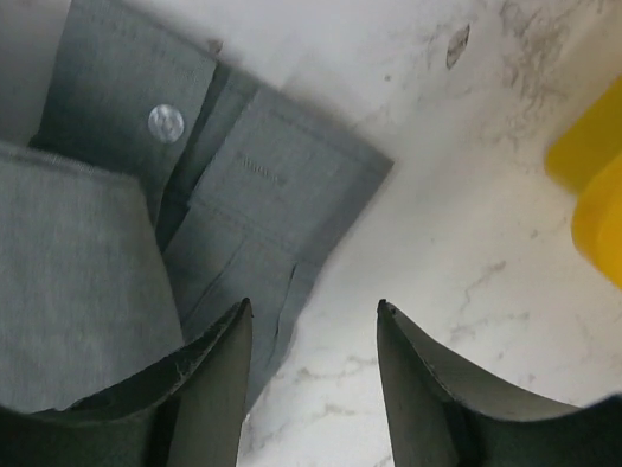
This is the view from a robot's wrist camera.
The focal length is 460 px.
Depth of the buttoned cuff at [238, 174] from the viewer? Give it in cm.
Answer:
I'd say 16cm.
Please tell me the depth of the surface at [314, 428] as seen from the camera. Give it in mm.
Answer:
Estimated at 233mm.
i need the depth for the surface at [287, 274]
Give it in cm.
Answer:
The surface at [287, 274] sits about 18cm away.
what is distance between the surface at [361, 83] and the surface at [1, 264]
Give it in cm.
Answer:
About 12cm.
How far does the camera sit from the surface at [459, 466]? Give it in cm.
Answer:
Roughly 6cm from the viewpoint.
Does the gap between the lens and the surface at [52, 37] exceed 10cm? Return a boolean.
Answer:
true
